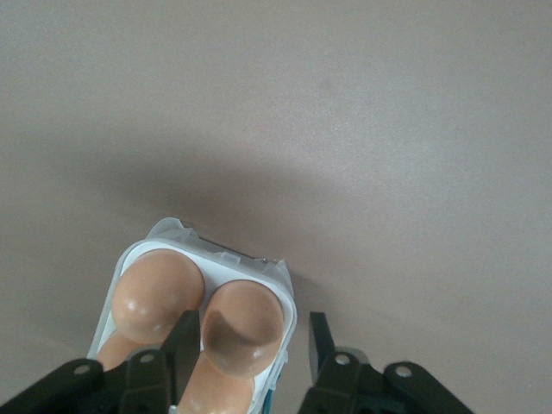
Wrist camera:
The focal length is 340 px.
If I'm looking through this camera, how far away is the spot at (341, 185)? Use mm. A rough figure will do.
Answer:
206
Tell me if the egg seen at (242, 320) is nearer to the camera than 80mm. Answer yes or no.
Answer:
no
From the spot at (27, 70), how far is the egg seen at (242, 320)? Use mm. A rough figure will do.
Answer:
195
Tell me the distance from the viewpoint to the spot at (338, 77). Use mm. A rough figure will do.
Answer:
197
Camera distance of the spot at (277, 267)? Use mm. A rough figure will do.
Answer:
208
